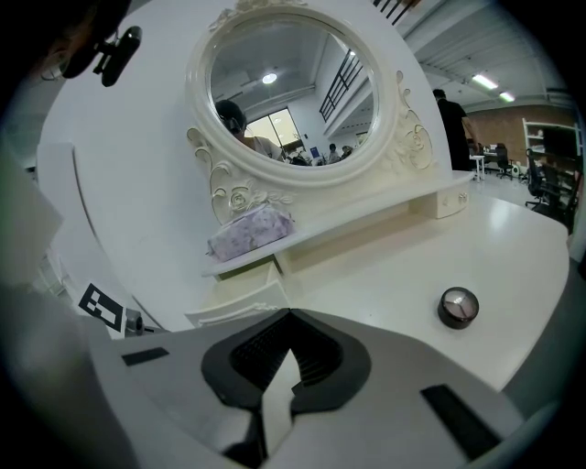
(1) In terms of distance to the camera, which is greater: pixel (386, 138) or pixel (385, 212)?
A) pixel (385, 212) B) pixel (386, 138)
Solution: A) pixel (385, 212)
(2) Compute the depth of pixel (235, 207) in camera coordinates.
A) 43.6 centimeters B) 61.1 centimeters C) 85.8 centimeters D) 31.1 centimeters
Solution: D) 31.1 centimeters
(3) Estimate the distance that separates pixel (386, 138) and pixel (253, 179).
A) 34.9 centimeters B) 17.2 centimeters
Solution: A) 34.9 centimeters
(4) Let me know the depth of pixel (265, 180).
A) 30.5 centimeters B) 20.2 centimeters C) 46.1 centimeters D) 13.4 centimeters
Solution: A) 30.5 centimeters
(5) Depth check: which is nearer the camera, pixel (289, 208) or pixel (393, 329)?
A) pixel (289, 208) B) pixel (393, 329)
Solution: B) pixel (393, 329)
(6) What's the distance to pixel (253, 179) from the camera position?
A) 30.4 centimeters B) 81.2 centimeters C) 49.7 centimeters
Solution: A) 30.4 centimeters
